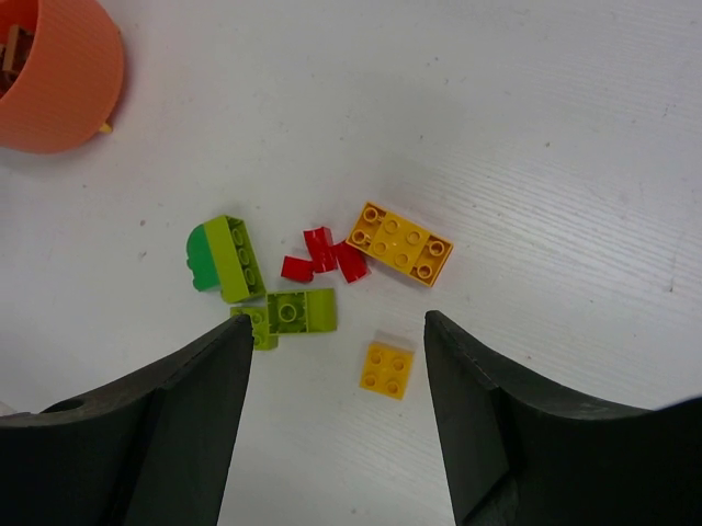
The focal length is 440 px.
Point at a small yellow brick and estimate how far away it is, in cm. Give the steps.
Pixel: (387, 369)
Opposite edges: (380, 393), (392, 345)
Apparent size = √((392 − 380)² + (393 − 345)²) = 49 px
Real size ≈ 3.4 cm
Distance from the camera = focal length × real size / apparent size = 440 × 3.4 / 49 = 30.5 cm
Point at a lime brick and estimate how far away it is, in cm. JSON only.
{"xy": [294, 313], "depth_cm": 31.1}
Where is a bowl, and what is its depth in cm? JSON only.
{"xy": [60, 78], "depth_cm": 30.2}
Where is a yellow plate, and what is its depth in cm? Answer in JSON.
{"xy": [402, 243], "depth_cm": 27.9}
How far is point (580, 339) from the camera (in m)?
0.289
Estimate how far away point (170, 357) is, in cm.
10.3
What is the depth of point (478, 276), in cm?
30.5
